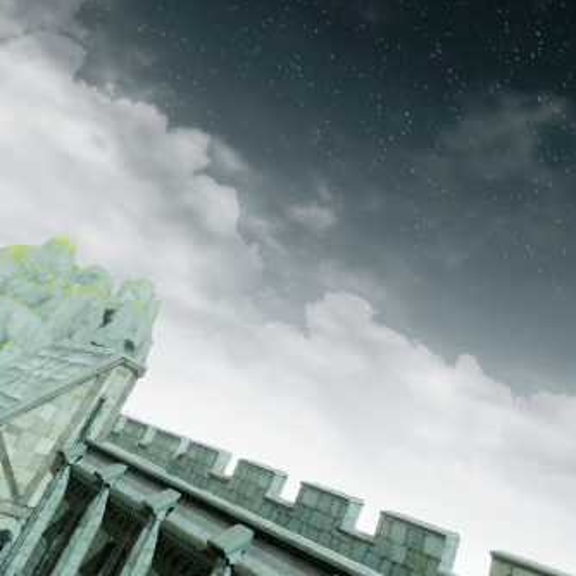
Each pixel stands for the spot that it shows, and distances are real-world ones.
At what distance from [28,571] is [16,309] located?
19581 mm

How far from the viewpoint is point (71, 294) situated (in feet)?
134

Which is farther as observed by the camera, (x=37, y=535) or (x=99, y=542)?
(x=37, y=535)

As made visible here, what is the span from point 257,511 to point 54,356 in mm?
13596

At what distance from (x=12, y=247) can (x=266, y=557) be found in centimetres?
3569

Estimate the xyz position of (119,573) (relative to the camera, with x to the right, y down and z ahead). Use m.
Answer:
(-4.25, 7.44, 16.98)

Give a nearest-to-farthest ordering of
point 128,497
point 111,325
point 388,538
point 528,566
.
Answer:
point 528,566, point 388,538, point 128,497, point 111,325

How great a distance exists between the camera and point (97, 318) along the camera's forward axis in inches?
1911

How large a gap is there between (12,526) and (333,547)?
12298 millimetres

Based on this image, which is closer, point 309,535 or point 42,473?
point 309,535

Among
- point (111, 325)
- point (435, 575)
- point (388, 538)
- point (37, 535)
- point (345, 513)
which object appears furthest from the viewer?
point (111, 325)

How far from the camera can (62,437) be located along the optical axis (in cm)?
2353

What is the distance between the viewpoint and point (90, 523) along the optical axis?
19711 millimetres

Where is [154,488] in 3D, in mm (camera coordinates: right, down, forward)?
(-3777, 5836, 18568)

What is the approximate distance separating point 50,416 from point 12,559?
463 cm

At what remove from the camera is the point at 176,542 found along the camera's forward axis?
645 inches

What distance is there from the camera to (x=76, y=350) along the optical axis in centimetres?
2776

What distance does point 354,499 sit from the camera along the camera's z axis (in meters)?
17.5

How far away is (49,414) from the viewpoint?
916 inches

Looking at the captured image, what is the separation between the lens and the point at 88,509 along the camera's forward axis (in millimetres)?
20085

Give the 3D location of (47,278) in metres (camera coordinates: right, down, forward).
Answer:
(-15.78, -1.19, 40.76)

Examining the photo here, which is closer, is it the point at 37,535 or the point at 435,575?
the point at 435,575

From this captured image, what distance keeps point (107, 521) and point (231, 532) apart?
6840mm
